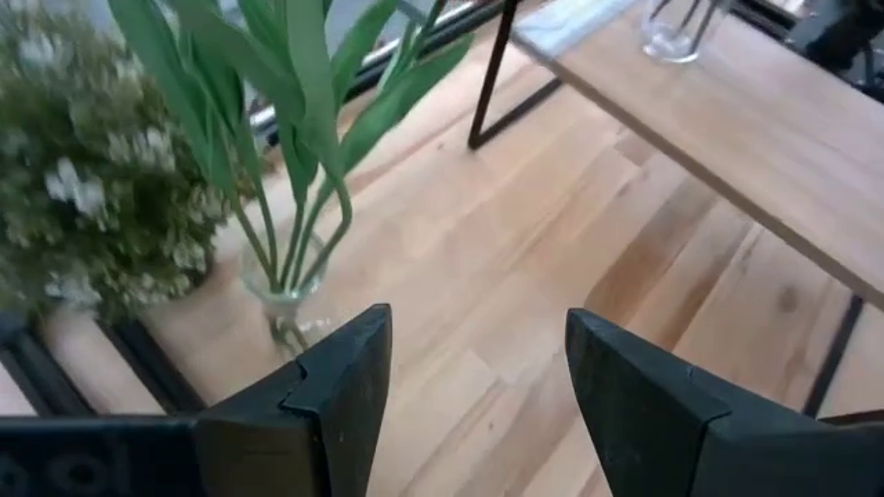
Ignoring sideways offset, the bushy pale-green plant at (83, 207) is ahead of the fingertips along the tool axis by 9.2 centimeters.
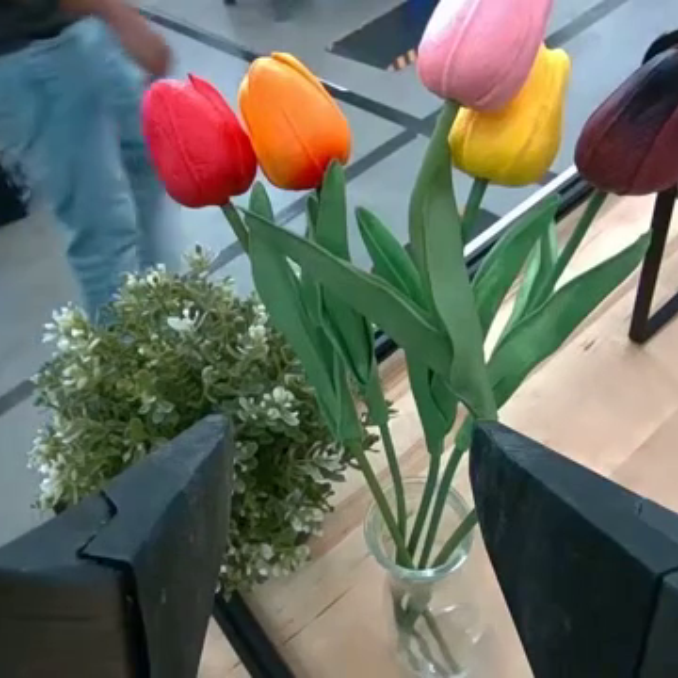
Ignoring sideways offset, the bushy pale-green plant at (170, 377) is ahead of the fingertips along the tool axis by 15.6 centimeters.
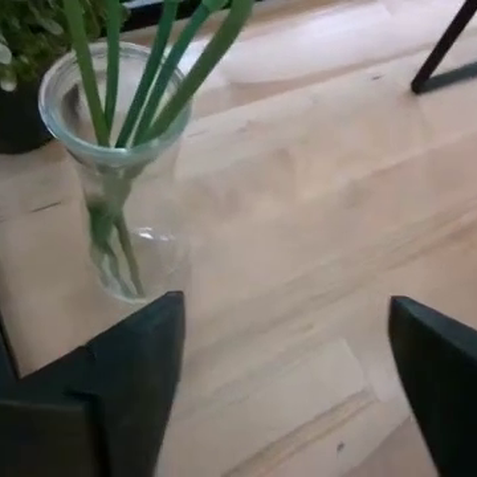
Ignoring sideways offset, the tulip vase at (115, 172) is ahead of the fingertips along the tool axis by 4.4 centimeters.
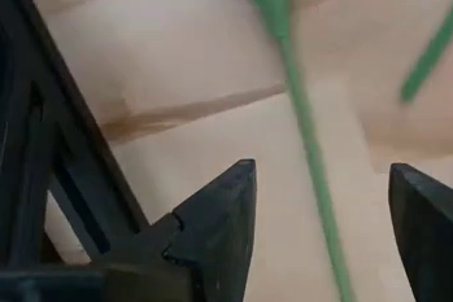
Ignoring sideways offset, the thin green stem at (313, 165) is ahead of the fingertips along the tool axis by 5.6 centimeters.
